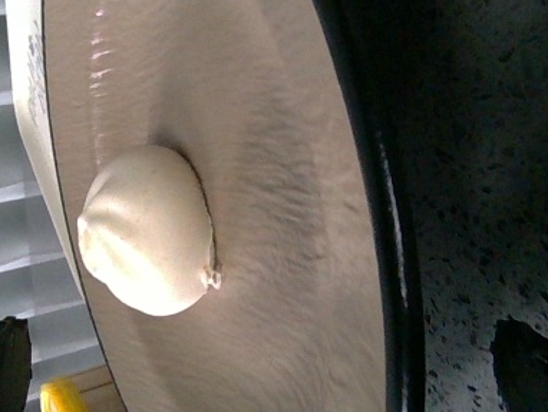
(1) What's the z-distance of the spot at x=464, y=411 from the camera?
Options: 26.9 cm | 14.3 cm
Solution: 14.3 cm
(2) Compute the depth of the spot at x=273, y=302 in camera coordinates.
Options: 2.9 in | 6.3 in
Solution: 6.3 in
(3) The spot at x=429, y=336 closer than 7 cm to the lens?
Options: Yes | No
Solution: No
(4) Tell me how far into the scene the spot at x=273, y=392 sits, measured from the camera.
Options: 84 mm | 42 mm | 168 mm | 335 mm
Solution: 168 mm
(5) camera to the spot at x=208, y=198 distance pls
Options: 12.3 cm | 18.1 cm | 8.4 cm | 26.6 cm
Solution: 18.1 cm
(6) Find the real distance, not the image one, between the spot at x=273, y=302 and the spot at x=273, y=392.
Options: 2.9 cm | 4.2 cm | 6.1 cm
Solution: 2.9 cm
